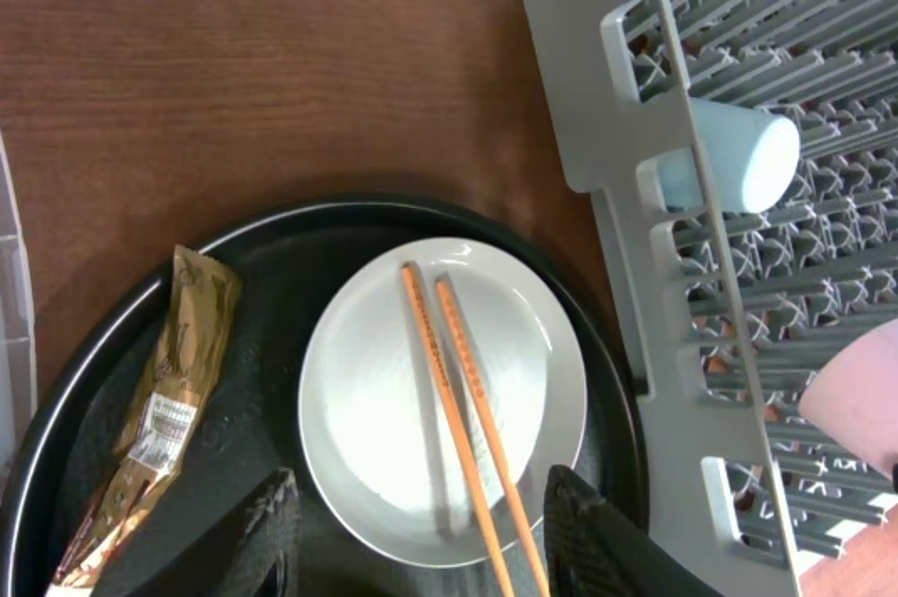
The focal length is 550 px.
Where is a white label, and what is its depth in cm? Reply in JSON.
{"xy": [168, 413], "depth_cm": 23.9}
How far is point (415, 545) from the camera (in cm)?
30.5
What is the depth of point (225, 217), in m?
0.29
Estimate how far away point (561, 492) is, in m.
0.08
